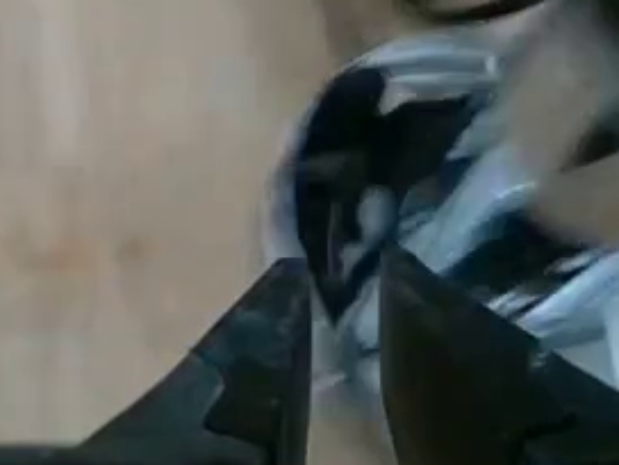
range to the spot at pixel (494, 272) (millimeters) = 139
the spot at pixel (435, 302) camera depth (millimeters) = 89
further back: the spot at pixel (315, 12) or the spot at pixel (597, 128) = spot at pixel (315, 12)
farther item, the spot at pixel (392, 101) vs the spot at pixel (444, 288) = spot at pixel (392, 101)
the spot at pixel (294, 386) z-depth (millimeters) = 74
